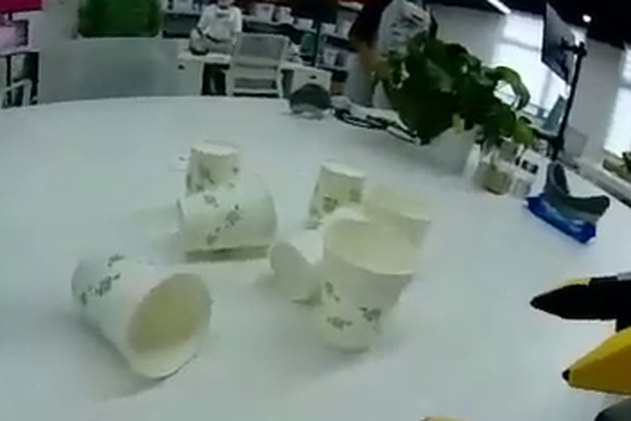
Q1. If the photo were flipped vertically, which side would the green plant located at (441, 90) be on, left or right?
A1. right

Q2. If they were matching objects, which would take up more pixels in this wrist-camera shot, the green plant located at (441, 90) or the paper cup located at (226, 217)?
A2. the paper cup

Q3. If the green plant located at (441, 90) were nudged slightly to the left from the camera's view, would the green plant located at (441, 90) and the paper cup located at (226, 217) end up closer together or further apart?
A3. closer together

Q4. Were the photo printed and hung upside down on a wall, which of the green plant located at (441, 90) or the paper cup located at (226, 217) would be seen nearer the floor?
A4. the green plant

